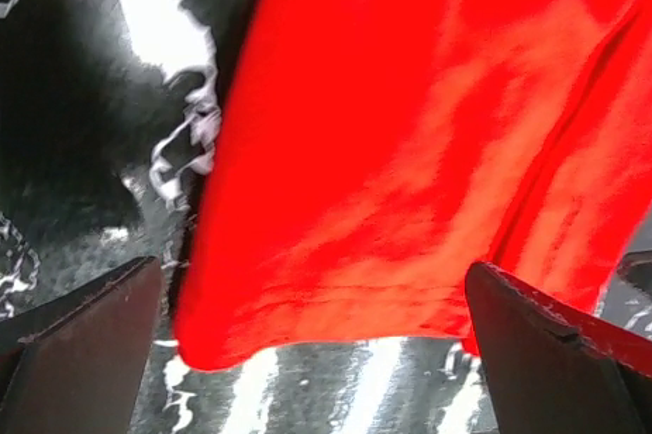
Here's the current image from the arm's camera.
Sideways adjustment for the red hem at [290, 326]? left by 9 mm
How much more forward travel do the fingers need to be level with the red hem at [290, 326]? 15 mm
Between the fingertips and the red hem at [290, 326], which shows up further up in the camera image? the fingertips
